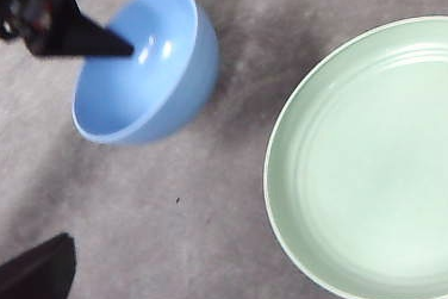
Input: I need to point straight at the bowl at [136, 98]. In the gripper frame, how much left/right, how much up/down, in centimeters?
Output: 12.0 to the left and 8.1 down
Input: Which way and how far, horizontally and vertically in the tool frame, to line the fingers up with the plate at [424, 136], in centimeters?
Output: 10.3 to the right and 6.9 down
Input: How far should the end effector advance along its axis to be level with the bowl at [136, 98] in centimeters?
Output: 34.5
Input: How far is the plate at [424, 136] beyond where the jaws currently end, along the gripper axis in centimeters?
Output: 22.9
